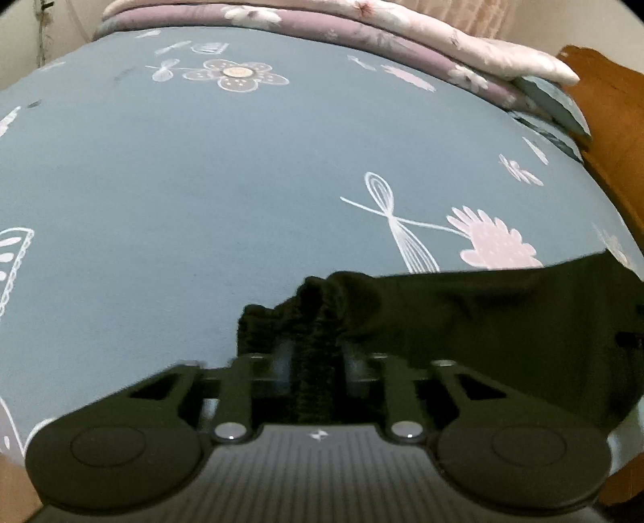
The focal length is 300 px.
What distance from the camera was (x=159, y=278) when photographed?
0.580ft

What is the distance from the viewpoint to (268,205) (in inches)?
9.26

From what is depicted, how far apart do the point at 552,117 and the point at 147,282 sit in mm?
1414

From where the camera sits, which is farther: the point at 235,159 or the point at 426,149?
the point at 426,149

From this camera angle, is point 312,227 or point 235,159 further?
point 235,159

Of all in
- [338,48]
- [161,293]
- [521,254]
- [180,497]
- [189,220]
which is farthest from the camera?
[338,48]

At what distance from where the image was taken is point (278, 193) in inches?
9.72

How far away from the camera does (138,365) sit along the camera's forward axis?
0.142 metres

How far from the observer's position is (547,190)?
0.457 m

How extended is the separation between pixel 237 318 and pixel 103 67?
64.8 cm

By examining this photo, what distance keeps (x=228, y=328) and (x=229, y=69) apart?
47.1 centimetres

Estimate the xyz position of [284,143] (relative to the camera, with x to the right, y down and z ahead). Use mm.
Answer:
(-36, -136, 298)

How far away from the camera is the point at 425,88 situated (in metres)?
0.625

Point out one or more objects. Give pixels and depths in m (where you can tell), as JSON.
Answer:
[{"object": "black garment", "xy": [483, 314]}, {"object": "blue-grey flowered bedsheet", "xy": [201, 181], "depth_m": 0.236}]

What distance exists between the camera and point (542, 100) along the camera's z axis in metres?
0.756

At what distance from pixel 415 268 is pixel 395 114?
1.071 feet

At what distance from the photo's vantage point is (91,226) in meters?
0.184

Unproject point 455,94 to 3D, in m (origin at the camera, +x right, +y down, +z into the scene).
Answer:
(0.407, -0.517, 0.698)
